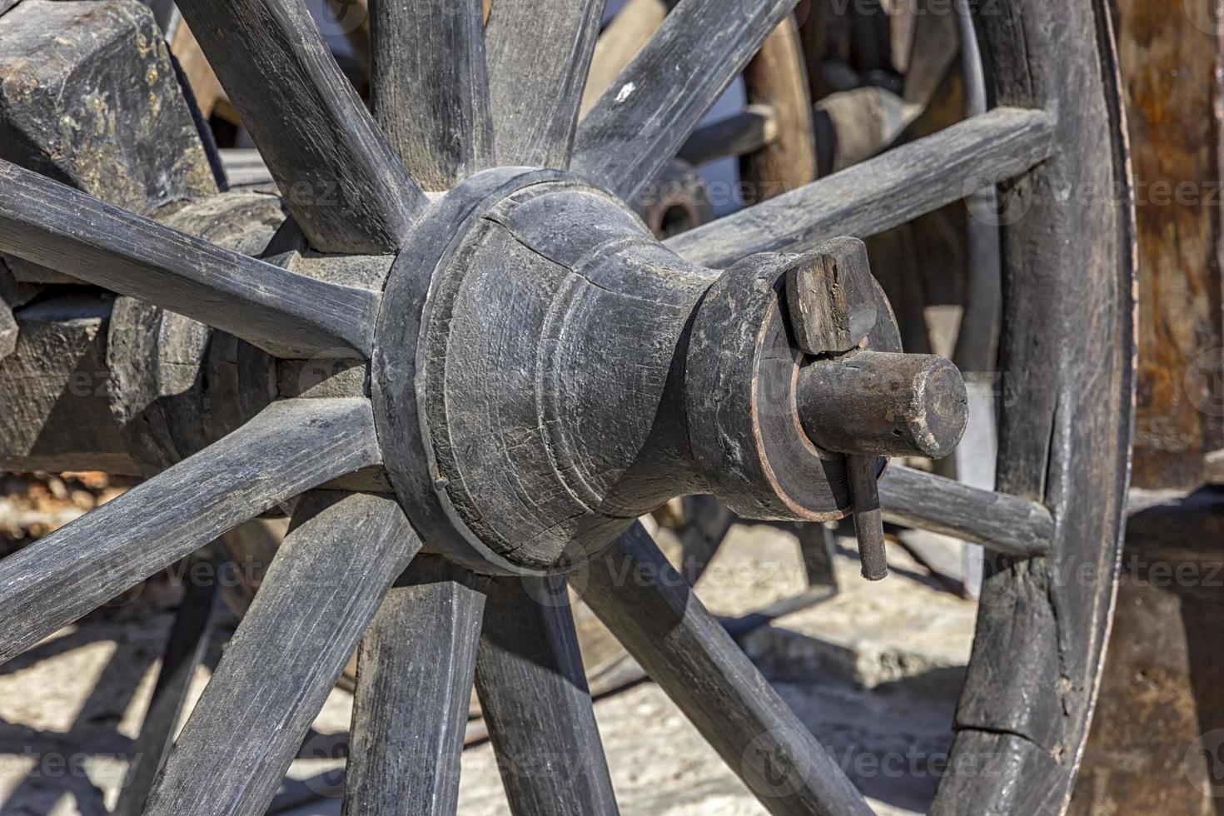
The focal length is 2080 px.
Looking at this photo, is the point at (690, 632) farther from the camera than the point at (231, 51)?
yes

Please report the distance between the lens and the bolt in wood located at (840, 333). A rough figure will do. Answer in a sentence.
The range from the camera to the bolt in wood located at (840, 333) is 5 ft.

From the camera, how far is the wheel hub located at (591, 378)? A rough figure will do. Answer in a sentence.
The camera sees the wheel hub located at (591, 378) at a depth of 5 ft.

Range to the point at (462, 379)? A rough figure will do. Answer in a sentence.
The point at (462, 379) lies at roughly 5 ft from the camera.

